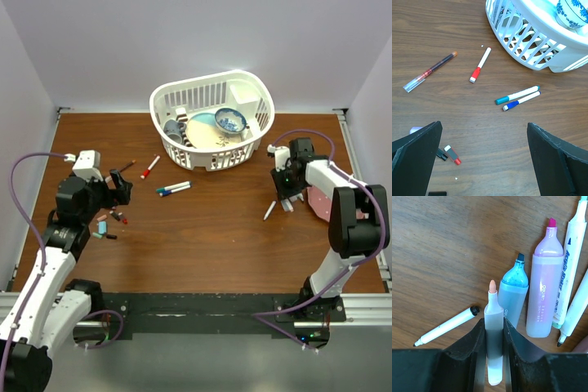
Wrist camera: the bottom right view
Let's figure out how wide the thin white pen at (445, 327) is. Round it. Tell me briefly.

Something like 1 cm.

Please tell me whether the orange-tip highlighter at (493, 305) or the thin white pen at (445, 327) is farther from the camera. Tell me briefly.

Farther: the thin white pen

